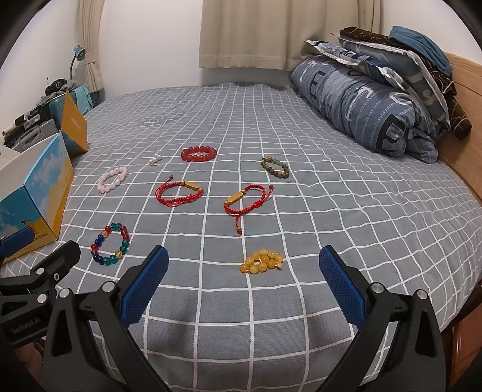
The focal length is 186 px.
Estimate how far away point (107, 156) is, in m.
0.387
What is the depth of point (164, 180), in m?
0.301
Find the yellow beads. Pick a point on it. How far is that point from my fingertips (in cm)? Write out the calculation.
Where the fingertips would meet: pixel (247, 247), depth ≈ 12.9 cm
Yellow beads: pixel (262, 262), depth ≈ 19.3 cm
Ahead = object depth - fingertip depth = 19.3 - 12.9 = 6.4 cm
Right of the fingertips ≈ 1.6 cm
Down from the fingertips ≈ 3.5 cm
Total distance = sqrt(ahead^2 + right^2 + down^2) = sqrt(6.4^2 + 1.6^2 + 3.5^2) = 7.5 cm
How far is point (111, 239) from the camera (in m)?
0.197
